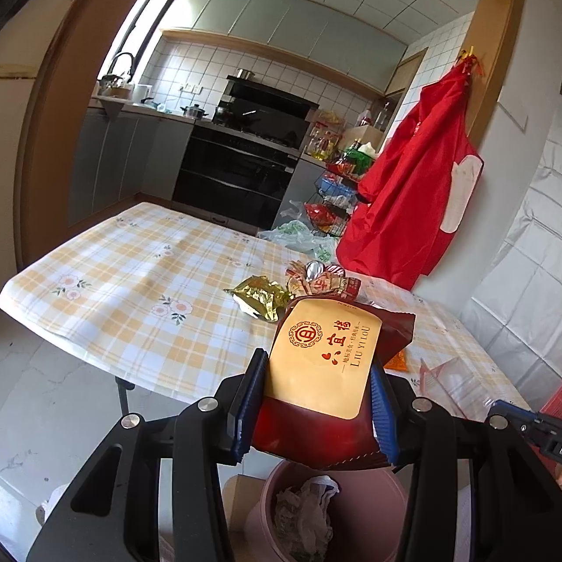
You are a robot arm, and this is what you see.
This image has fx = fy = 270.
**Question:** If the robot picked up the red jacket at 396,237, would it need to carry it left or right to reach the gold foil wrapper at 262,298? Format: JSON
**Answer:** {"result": "left"}

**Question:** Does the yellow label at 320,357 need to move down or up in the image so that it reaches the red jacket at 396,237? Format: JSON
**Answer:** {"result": "up"}

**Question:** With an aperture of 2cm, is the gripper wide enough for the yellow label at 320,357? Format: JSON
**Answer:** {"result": false}

